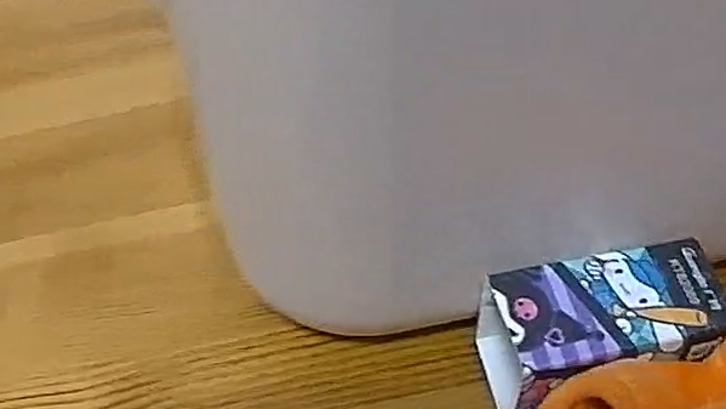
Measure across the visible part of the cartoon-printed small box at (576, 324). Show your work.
Actual size ~ 5.3 cm
Edge pixels: (481, 363), (711, 269)
Size in the image = sqrt((711 - 481)**2 + (363 - 269)**2) = 248 px
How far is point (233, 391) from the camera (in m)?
0.193
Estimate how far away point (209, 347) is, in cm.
20.1
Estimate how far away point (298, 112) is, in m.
0.144
